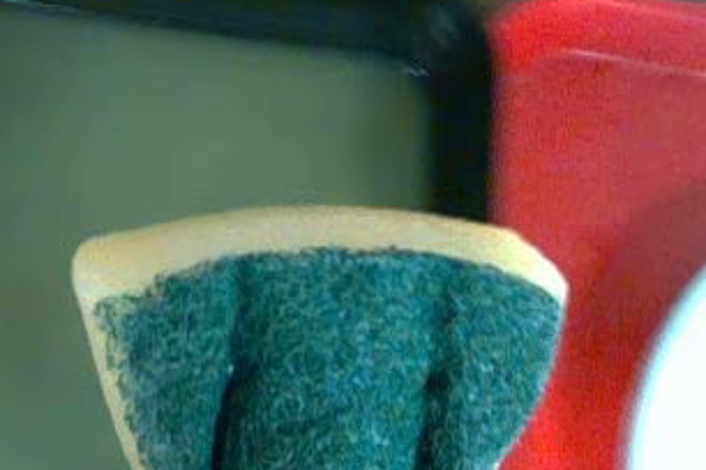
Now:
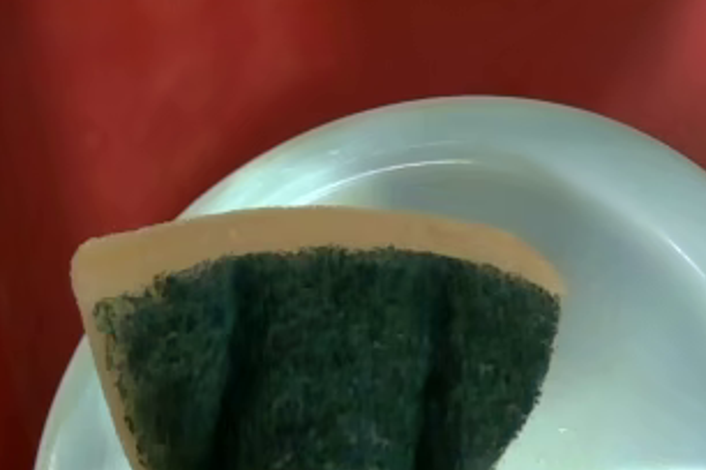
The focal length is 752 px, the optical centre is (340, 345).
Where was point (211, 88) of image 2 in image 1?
[634, 158]
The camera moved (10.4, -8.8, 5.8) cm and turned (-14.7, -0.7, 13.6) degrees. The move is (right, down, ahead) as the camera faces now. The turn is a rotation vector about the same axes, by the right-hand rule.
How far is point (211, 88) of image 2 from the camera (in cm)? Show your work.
Same point in image 1: (634, 158)
Lens distortion: small
Corrected for the turn = (634, 158) rotated by (14.7, 0.7, -13.6) degrees = (597, -143)
Parallax in x = 597 - 211 = 386 px
Pixels from centre = 597 - 340 = 257 px
Depth = (focal length * move right - pixels from centre * move ahead) / parallax = (752 * 10.4 - 257 * 5.8) / 386 = (7820.8 - 1490.6) / 386 = 6330.2 / 386 = 16.4 cm
